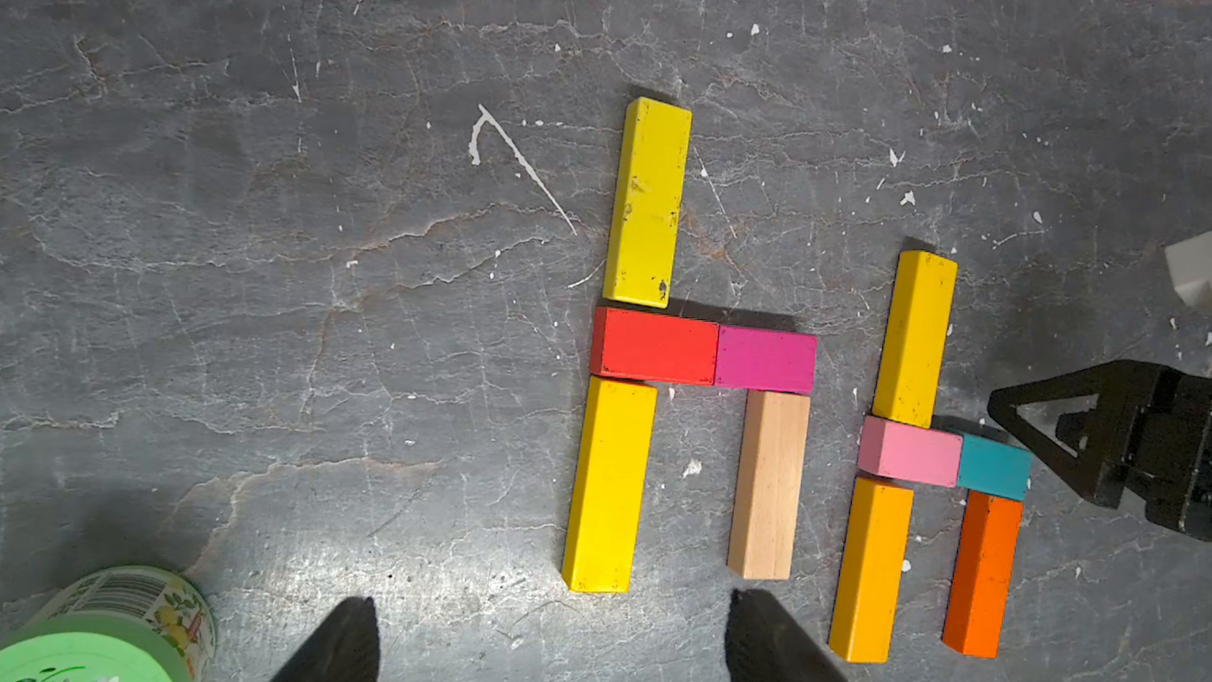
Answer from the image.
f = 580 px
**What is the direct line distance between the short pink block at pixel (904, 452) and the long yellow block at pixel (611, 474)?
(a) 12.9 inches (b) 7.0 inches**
b

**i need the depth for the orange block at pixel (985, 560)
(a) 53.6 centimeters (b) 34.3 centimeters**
b

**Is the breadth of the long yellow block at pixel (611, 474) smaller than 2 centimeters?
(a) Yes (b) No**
b

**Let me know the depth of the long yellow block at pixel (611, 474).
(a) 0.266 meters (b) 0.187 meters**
a

